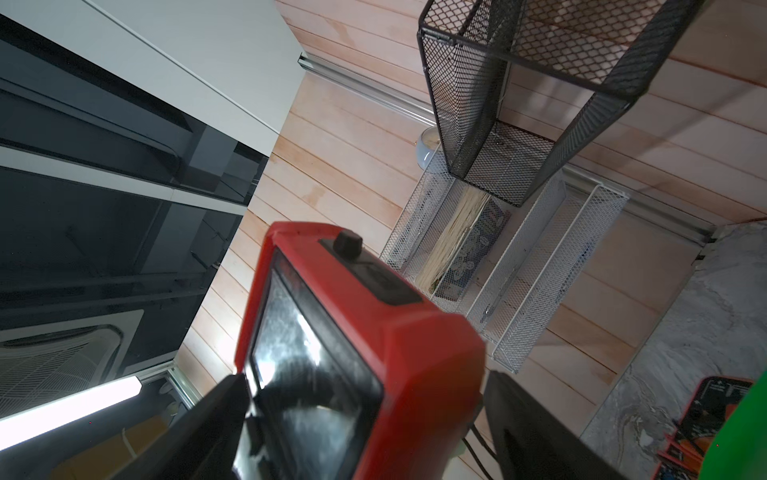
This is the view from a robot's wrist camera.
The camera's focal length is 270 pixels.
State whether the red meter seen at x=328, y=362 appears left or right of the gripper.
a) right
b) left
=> b
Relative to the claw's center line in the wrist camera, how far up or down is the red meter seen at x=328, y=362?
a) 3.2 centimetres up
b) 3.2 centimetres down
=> a
